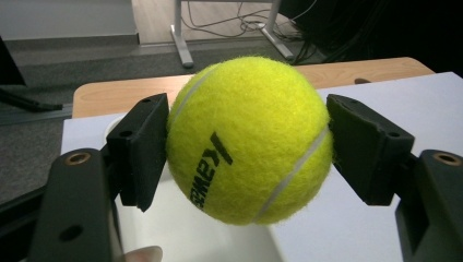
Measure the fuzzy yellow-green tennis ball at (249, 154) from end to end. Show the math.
Real size ≈ 5.3 cm
Endpoints: (249, 57), (249, 223)
Apparent size = 223 - 57 = 166 px
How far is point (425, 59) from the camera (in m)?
1.238
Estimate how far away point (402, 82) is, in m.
0.508
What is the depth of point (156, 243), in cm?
22.0
